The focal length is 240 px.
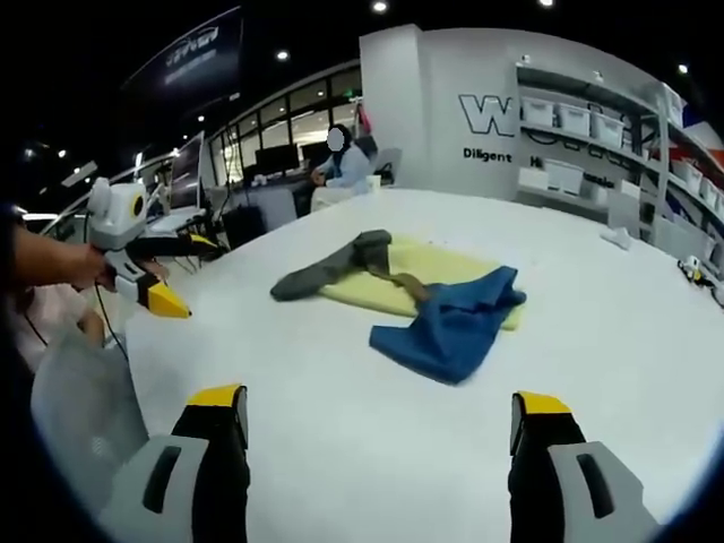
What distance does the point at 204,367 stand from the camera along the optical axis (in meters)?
0.239

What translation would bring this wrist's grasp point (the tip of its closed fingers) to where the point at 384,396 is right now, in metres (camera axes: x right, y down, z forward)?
(-0.003, 0.054, 0.083)

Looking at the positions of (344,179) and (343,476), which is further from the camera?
(344,179)

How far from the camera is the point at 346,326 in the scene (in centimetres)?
30.3

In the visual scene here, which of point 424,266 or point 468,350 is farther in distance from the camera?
point 424,266

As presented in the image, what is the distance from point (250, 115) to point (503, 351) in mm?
5986

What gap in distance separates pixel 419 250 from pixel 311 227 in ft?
1.213

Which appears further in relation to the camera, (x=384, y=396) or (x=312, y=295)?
(x=312, y=295)

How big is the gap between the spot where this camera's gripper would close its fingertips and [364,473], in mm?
100

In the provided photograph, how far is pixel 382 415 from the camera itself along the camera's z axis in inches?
7.60

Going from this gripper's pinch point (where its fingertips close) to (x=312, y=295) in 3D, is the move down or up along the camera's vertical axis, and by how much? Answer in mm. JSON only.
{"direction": "up", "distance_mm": 35}

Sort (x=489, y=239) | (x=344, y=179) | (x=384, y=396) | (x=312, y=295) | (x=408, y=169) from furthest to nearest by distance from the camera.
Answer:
(x=408, y=169) > (x=344, y=179) > (x=489, y=239) > (x=312, y=295) > (x=384, y=396)

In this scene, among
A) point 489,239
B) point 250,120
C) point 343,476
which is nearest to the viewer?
point 343,476

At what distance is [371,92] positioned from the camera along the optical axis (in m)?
2.065

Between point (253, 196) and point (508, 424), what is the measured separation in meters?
2.734

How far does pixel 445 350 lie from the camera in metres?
0.234

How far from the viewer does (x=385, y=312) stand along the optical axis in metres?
0.323

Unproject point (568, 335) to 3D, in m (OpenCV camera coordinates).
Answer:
(0.260, 0.071, 0.240)

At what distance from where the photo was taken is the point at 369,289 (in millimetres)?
363

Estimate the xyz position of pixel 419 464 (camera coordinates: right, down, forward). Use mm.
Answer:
(35, 146, 149)

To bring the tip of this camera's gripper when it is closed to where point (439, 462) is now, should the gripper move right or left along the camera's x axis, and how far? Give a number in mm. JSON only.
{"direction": "right", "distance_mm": 40}

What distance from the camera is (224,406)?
7.5cm

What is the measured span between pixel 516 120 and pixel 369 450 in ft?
7.108

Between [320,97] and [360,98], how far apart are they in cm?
79.3

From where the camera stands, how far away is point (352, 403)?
0.677 ft

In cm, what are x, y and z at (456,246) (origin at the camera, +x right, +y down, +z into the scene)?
(17.3, -7.8, 49.0)

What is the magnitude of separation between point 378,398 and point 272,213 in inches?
95.69
